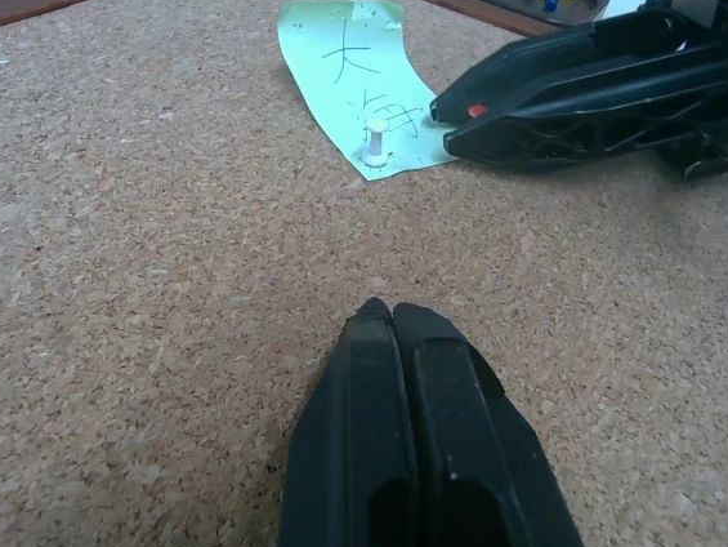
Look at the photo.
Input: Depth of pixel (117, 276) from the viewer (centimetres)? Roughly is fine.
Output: 11 cm.
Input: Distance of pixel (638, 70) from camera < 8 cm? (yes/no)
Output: No.
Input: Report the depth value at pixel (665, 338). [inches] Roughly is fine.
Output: 5 in.
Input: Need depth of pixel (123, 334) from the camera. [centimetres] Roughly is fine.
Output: 10 cm.
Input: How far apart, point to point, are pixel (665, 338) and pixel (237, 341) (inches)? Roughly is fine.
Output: 4 in.
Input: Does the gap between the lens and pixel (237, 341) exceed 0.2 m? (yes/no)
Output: No.
